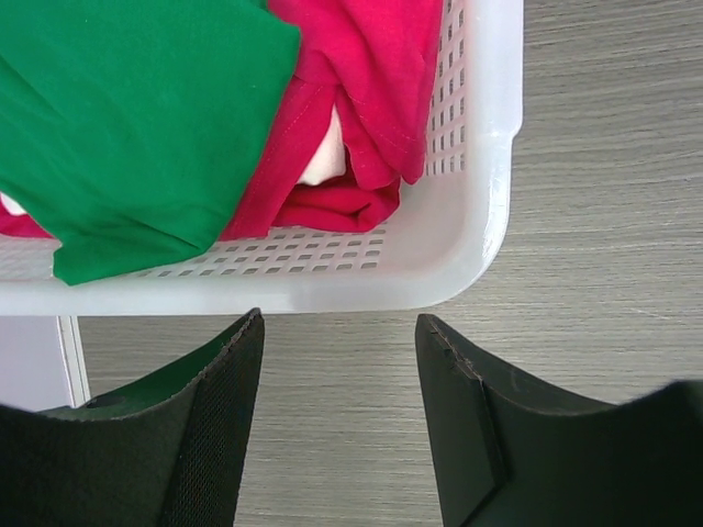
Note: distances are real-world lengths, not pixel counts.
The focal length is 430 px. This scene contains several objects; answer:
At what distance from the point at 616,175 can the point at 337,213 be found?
0.158 m

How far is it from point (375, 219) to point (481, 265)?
0.071 meters

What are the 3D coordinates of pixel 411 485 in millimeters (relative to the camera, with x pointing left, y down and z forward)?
(-40, 150, 292)

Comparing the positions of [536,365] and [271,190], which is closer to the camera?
[271,190]

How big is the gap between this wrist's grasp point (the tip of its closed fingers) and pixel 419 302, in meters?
0.031

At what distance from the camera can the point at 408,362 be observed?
277 mm

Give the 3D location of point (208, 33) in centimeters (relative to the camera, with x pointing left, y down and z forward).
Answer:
(5.1, -8.3, 15.2)

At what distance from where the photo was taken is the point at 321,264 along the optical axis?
0.185 meters

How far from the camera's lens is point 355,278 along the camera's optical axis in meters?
0.168

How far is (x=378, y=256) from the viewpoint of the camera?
184 millimetres

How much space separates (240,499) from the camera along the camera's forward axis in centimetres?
31.6

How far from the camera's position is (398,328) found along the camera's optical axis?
0.274m

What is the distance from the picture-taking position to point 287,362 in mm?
290

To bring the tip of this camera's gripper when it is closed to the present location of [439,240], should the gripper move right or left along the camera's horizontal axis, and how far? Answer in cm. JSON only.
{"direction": "right", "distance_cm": 3.8}

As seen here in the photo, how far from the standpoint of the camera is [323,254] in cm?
19.6

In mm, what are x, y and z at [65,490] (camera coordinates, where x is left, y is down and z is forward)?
(32, 25, 48)

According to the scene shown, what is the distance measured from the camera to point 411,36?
0.553ft

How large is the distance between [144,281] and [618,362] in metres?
0.265

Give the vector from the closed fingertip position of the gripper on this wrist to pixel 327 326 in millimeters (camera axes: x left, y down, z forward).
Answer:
(13, 21, 132)

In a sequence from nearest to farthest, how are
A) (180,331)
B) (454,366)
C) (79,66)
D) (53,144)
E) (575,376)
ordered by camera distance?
(454,366) → (79,66) → (53,144) → (575,376) → (180,331)

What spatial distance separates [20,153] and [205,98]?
12.4cm

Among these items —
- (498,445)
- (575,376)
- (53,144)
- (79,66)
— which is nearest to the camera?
(498,445)

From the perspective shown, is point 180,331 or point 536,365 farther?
point 180,331

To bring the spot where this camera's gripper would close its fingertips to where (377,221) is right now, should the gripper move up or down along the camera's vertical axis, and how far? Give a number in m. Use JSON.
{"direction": "up", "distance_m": 0.040}

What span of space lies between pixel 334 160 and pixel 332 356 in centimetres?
13.3

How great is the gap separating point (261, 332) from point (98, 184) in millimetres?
126

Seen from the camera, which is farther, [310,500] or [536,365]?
[310,500]
